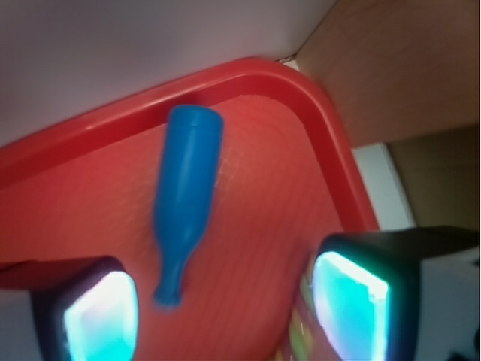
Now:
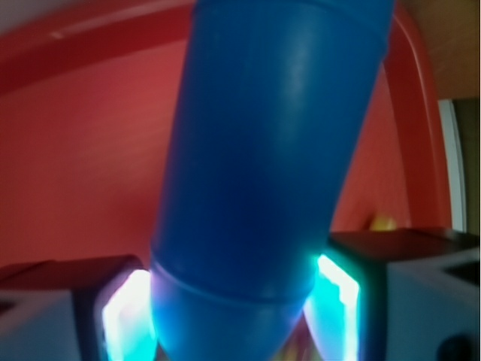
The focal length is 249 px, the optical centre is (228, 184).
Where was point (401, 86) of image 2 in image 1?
[319, 141]
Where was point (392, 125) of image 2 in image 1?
[319, 171]
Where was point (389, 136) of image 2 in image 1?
[317, 181]
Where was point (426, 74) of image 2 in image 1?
[337, 128]
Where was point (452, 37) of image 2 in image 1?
[351, 97]
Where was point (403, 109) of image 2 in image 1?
[324, 158]
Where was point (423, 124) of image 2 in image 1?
[341, 169]
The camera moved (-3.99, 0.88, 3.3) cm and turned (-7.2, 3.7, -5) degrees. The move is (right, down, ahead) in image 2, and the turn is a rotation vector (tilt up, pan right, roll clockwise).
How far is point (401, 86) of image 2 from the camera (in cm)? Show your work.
Match in image 1: (319, 141)
Lens distortion: too large to triangulate
Depth ≈ 12.4 cm
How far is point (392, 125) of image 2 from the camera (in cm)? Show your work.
Match in image 1: (319, 171)
Lens distortion: too large to triangulate
Depth ≈ 13.3 cm
